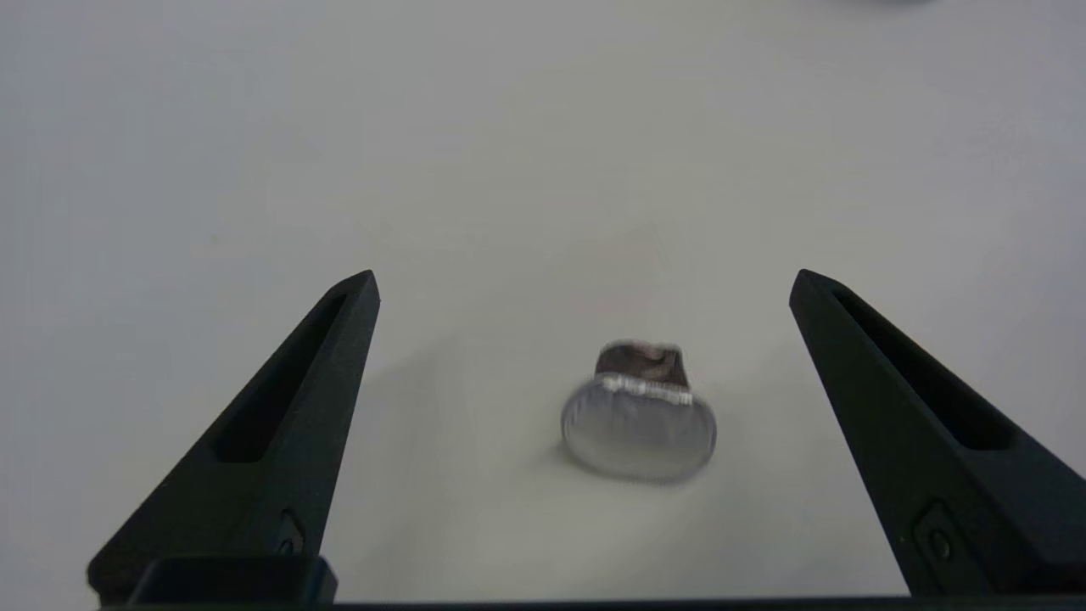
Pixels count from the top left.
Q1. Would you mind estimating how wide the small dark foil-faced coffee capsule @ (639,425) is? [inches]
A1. 1.3 inches

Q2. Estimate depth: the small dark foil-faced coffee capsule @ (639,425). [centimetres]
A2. 12.6 centimetres

